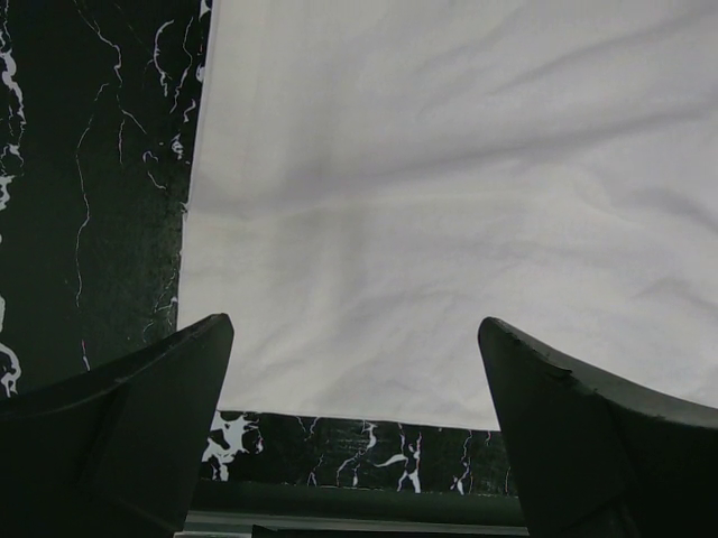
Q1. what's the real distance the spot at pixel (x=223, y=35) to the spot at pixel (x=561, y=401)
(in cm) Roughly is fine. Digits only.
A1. 25

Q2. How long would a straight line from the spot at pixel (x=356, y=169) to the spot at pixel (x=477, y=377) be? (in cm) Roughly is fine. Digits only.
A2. 17

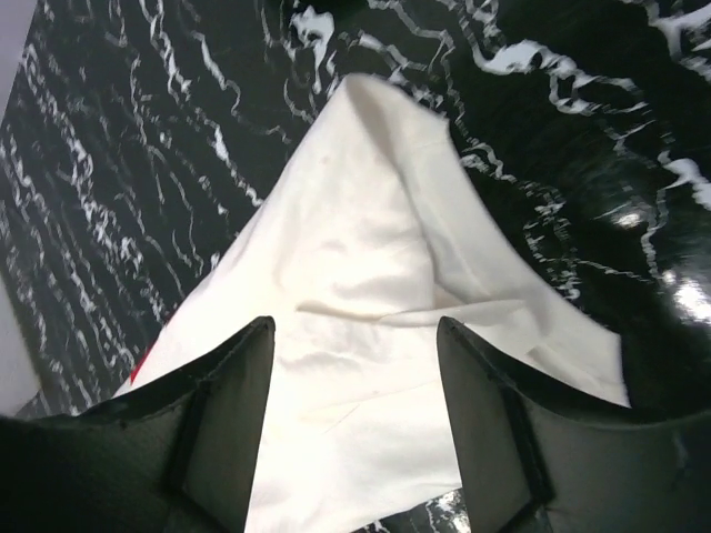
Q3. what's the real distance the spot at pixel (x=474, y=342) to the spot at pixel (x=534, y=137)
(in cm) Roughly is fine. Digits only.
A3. 15

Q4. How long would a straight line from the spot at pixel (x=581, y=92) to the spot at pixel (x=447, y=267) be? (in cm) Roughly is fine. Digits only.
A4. 11

